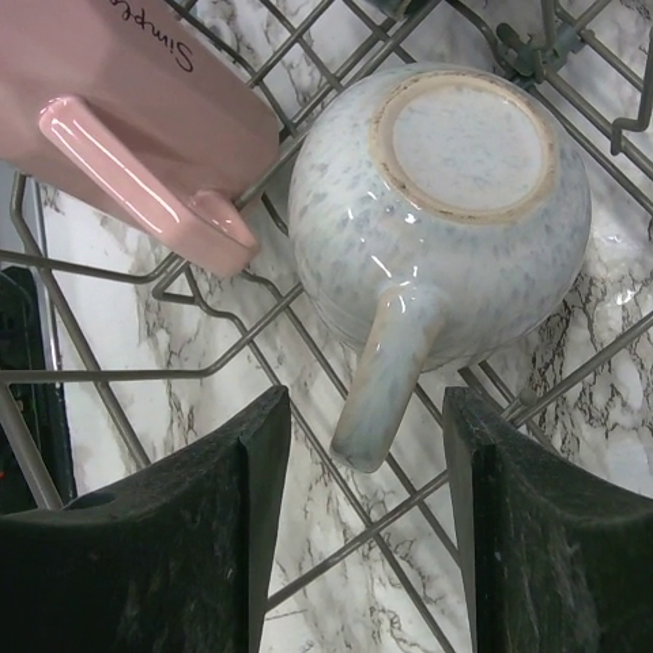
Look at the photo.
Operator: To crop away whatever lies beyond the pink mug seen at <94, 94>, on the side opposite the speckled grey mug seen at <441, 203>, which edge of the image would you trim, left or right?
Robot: Left
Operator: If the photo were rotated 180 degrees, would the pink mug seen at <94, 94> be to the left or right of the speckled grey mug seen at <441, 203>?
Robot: Right
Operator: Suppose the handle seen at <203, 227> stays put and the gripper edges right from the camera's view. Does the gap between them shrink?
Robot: No
